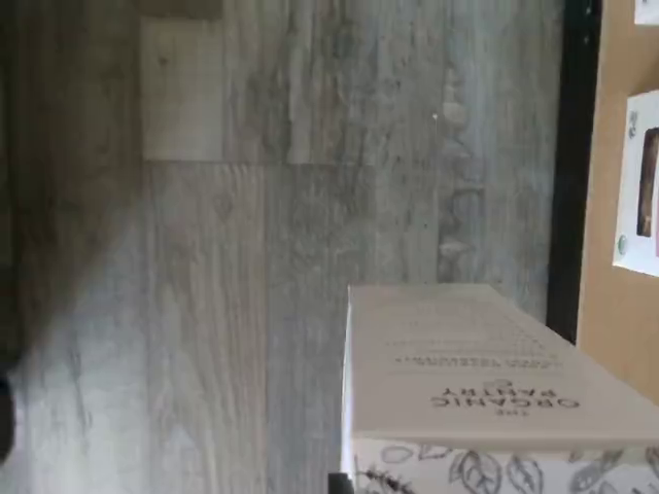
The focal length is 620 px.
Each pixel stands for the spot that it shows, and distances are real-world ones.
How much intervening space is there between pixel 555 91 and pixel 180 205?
316 millimetres

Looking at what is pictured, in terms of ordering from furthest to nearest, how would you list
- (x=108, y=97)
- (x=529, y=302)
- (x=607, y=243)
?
(x=529, y=302) → (x=108, y=97) → (x=607, y=243)

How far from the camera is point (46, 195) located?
487 millimetres

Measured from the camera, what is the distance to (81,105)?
48.1 cm

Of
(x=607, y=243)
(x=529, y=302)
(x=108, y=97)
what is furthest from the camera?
(x=529, y=302)

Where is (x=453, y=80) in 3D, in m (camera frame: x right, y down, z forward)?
(0.092, -0.142, 0.500)

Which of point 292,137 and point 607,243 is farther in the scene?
point 292,137

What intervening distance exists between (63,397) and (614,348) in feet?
1.417

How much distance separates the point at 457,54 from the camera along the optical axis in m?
0.498

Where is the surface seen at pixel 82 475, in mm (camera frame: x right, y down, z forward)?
(-212, 180, 517)

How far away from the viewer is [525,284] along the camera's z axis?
526 millimetres

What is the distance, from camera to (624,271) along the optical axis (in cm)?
45.6

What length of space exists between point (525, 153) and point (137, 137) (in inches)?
12.27

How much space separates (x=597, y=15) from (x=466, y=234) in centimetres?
18.5

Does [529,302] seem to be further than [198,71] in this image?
Yes

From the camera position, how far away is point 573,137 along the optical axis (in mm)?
482

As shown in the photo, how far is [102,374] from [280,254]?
174mm

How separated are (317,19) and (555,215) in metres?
0.249

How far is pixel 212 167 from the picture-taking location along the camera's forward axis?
0.493 meters

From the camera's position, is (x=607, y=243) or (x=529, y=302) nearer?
(x=607, y=243)

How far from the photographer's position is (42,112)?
479mm

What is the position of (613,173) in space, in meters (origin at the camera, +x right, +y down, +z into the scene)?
(0.196, -0.061, 0.446)

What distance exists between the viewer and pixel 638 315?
1.510ft
